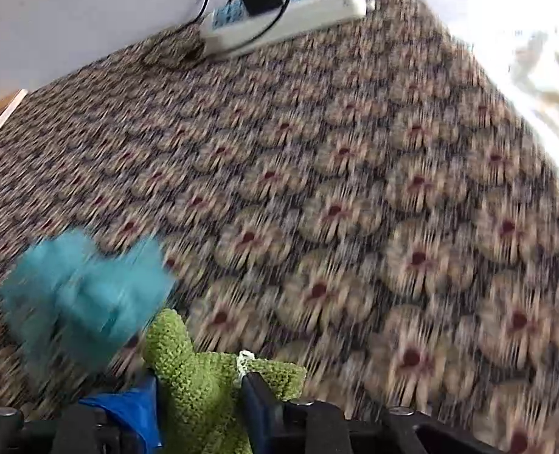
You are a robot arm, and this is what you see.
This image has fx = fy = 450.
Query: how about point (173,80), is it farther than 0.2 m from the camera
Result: yes
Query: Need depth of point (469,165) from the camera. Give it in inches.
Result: approx. 9.1 in
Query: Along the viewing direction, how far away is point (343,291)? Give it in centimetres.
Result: approx. 20.0 cm
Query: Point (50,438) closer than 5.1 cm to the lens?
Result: no
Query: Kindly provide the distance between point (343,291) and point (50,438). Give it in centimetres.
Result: approx. 14.6 cm
